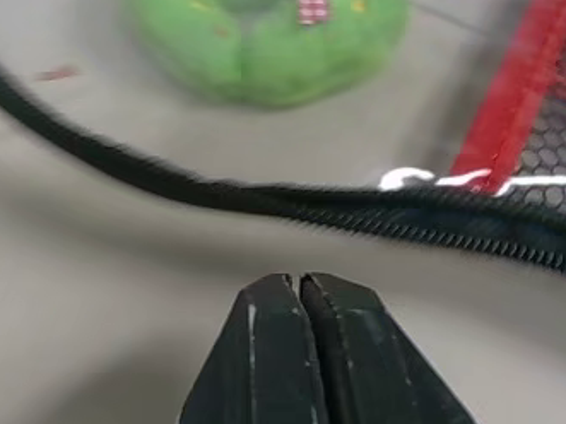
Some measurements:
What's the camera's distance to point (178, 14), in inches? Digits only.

6.3

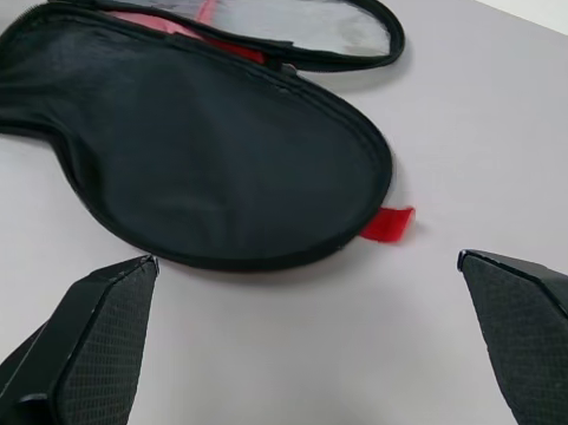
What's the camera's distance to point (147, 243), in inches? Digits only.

8.3

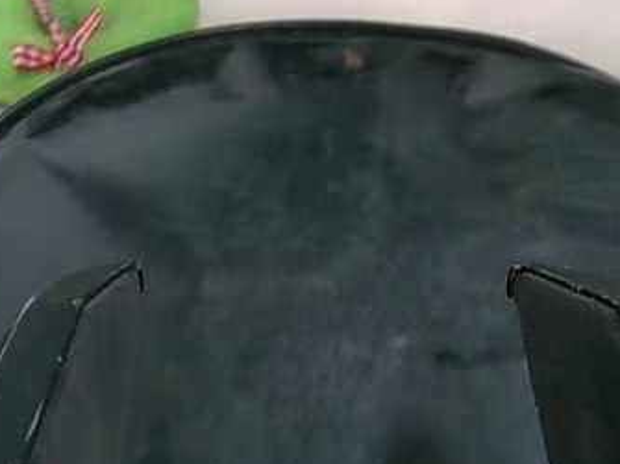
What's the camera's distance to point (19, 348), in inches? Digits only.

2.8

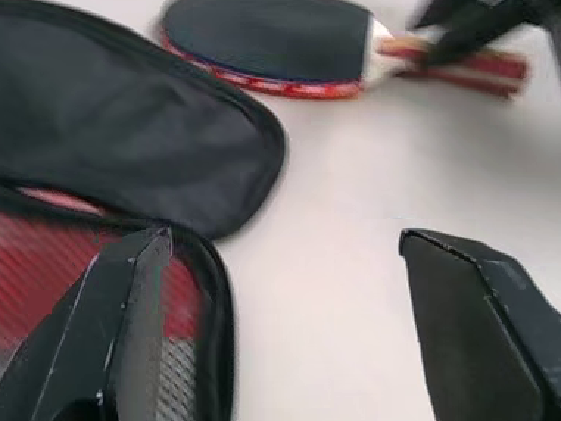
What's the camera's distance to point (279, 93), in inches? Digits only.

13.8

